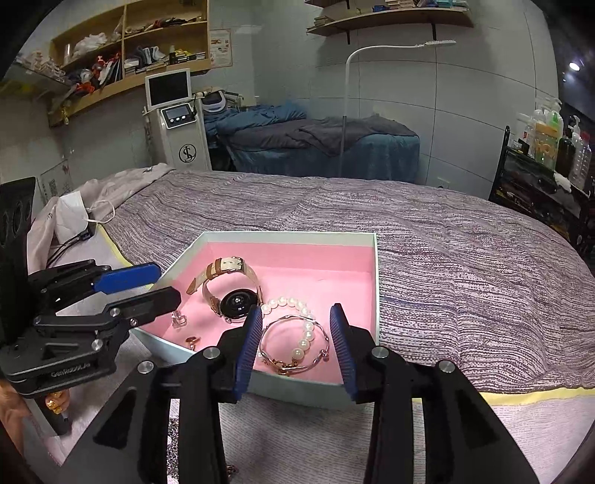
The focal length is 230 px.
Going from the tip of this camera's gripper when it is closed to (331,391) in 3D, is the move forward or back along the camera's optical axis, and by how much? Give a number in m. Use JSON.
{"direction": "back", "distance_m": 0.025}

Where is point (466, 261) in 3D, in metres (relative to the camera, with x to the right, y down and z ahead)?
(0.199, 0.013, 0.215)

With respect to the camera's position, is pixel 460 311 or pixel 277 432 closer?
pixel 277 432

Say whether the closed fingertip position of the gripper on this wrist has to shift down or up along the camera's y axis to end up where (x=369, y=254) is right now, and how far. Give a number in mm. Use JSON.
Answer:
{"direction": "up", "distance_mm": 33}

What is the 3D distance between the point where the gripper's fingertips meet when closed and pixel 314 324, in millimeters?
67

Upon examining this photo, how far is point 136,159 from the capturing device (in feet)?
4.873

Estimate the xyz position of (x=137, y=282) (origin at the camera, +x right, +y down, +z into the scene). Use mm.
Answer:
(-131, 26, 153)

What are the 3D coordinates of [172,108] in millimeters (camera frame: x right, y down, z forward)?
(-870, -990, 1184)

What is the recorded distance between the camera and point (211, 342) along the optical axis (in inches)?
7.37

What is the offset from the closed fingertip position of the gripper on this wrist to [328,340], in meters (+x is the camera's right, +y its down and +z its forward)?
(0.025, 0.036, 0.046)

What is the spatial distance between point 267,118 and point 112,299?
1.736 metres

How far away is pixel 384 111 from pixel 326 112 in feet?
1.931

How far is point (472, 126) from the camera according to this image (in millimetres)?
792

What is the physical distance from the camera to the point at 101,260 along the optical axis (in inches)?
11.83

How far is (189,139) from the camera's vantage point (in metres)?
1.321

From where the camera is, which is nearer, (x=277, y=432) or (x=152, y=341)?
(x=277, y=432)

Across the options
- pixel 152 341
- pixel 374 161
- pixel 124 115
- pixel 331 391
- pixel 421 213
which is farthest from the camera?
pixel 124 115

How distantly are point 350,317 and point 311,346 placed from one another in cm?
4.4

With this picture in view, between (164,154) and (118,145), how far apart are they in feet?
2.137

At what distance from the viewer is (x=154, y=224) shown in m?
0.396

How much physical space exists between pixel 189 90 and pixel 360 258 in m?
1.827

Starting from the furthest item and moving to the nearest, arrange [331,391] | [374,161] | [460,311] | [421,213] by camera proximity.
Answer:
1. [374,161]
2. [421,213]
3. [460,311]
4. [331,391]

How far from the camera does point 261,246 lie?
9.83 inches

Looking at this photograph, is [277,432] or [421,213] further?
[421,213]

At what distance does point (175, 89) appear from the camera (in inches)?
46.75

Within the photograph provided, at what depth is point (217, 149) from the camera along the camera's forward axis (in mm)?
1713

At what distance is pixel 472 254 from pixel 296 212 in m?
0.268
